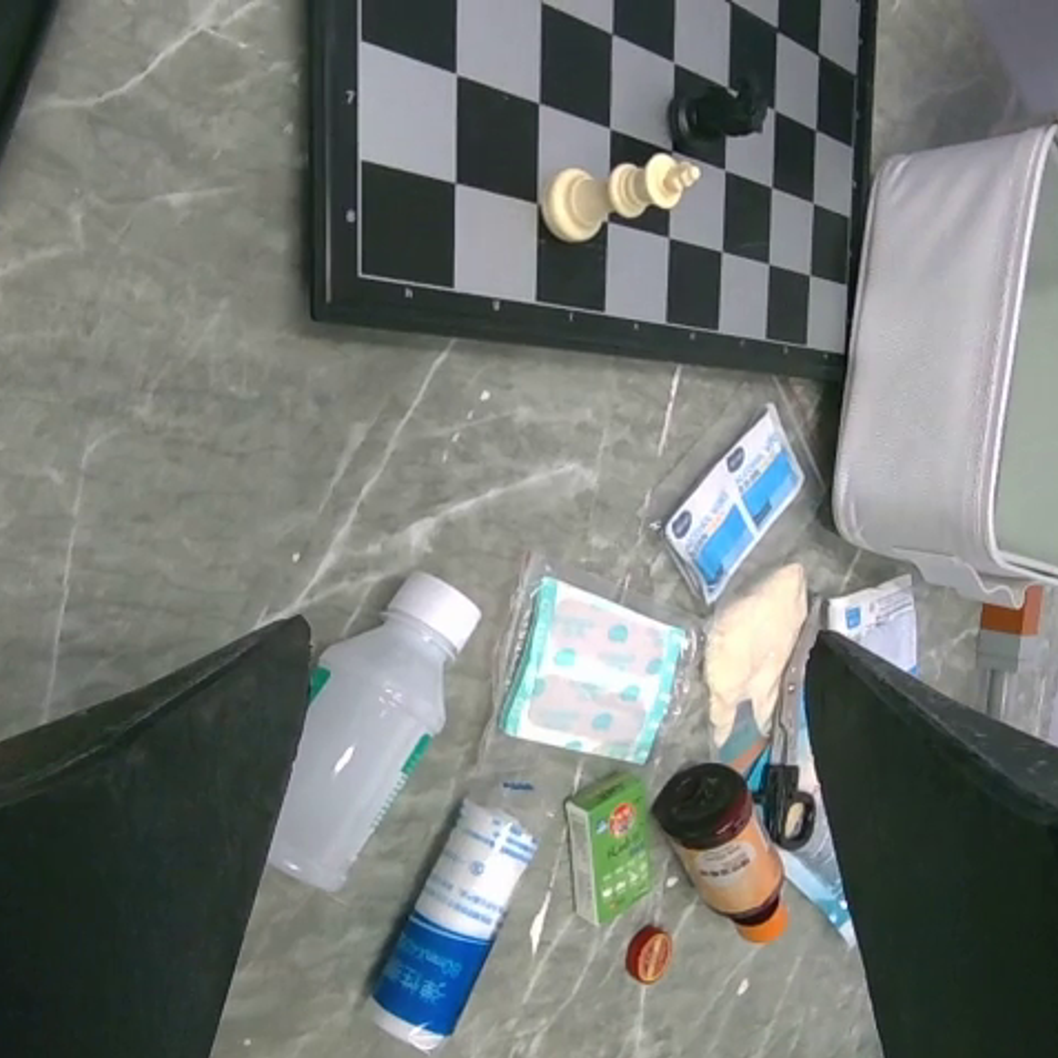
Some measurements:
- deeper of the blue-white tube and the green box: The green box.
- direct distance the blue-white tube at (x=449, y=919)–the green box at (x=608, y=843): 88 mm.
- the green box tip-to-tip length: 62 mm.
